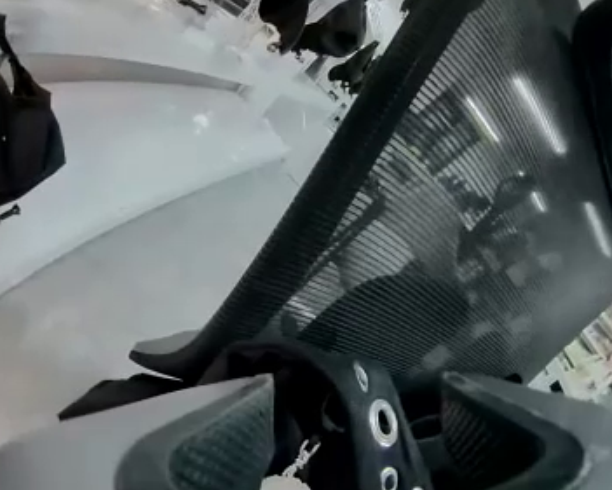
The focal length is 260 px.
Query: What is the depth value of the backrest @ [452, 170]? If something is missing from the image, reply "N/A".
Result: It's roughly 170 mm from the lens.
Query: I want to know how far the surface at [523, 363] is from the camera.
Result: Its depth is about 273 mm.
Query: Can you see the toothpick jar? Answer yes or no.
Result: no
